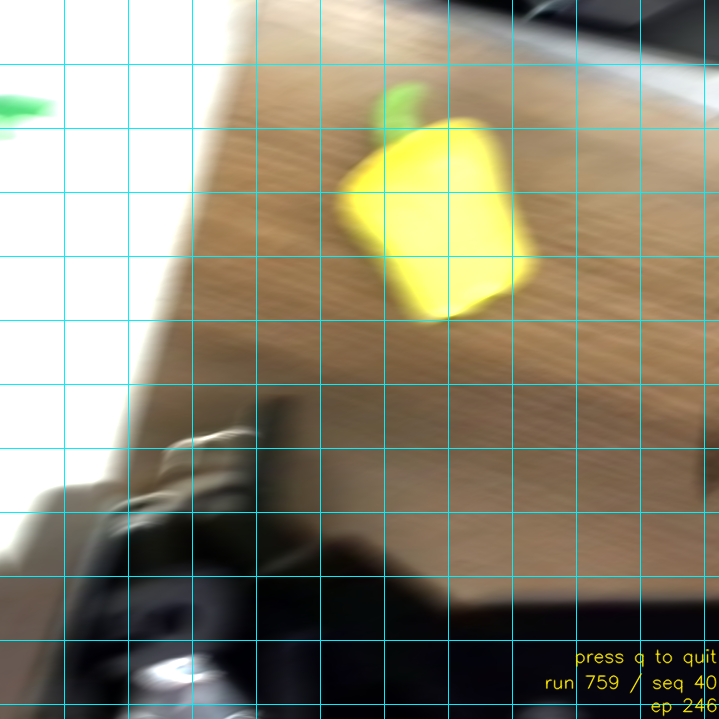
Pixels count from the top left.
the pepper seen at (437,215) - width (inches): 1.7
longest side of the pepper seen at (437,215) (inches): 2.5
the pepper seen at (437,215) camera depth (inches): 9.0
